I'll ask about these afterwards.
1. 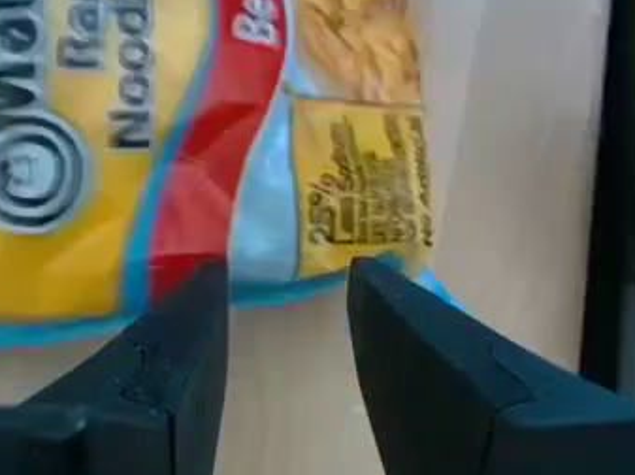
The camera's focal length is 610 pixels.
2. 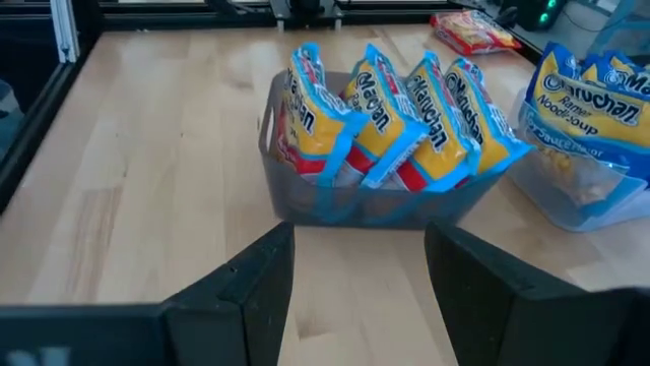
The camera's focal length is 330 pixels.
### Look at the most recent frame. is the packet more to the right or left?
right

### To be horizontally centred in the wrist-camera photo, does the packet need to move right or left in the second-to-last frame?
right

